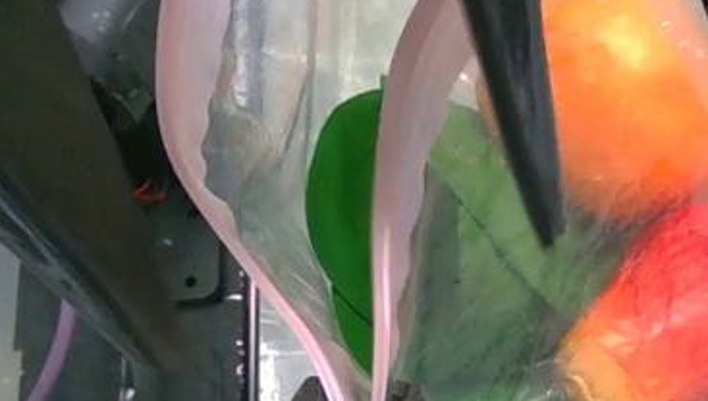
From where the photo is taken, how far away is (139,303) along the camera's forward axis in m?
0.131

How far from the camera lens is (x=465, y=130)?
16.4cm

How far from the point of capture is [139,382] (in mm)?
424

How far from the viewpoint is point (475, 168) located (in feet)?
0.548

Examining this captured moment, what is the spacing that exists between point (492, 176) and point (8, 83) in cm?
9.1

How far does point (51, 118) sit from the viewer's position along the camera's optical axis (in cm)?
12.7

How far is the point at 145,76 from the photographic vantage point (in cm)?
36.7

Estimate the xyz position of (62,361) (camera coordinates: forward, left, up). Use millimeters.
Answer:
(431, 149, -83)

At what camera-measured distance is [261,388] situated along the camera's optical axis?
1.364ft

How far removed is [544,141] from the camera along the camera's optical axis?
115 mm

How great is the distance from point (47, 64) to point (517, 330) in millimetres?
108

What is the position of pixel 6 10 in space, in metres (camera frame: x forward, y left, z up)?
(0.129, 0.051, 0.027)

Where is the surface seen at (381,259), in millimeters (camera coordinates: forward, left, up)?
(134, -4, -10)

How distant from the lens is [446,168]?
0.164 meters
